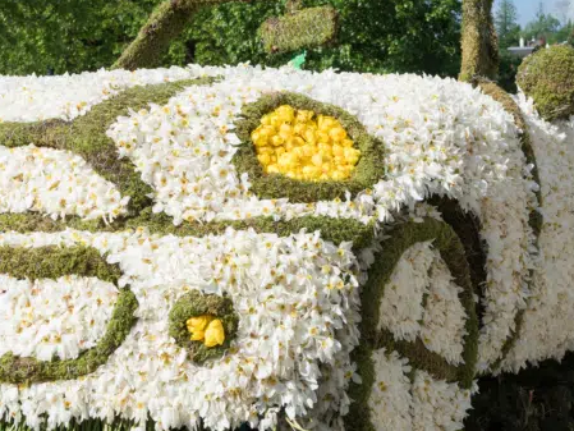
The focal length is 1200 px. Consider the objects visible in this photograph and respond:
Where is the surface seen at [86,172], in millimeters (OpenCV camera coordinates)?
(-434, -95, 2578)

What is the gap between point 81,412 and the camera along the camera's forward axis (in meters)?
2.44

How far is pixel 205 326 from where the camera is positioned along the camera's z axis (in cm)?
236

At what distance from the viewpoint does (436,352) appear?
2729 millimetres

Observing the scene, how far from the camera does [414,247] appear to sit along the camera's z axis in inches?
103

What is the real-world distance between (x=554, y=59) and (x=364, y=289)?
1.24 metres

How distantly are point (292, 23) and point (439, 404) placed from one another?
164 centimetres

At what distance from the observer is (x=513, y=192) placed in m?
2.98

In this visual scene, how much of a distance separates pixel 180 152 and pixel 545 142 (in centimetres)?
119

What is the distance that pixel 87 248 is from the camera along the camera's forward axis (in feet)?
8.16

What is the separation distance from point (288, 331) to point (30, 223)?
0.66 metres

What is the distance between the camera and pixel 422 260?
2.64 m

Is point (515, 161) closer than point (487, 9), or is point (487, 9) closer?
point (515, 161)

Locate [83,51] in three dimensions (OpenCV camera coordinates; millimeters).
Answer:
(-3126, -2527, 18352)

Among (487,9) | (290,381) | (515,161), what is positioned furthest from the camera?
(487,9)

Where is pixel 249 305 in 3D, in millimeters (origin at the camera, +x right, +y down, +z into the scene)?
(-73, 176, 2366)

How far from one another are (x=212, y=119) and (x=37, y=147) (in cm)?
41

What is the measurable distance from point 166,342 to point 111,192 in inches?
14.2

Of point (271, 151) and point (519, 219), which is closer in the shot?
point (271, 151)

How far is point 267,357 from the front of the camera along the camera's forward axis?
2337 mm

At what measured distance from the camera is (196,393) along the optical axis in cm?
235

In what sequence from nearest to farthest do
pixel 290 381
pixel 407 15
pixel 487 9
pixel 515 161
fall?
pixel 290 381 → pixel 515 161 → pixel 487 9 → pixel 407 15
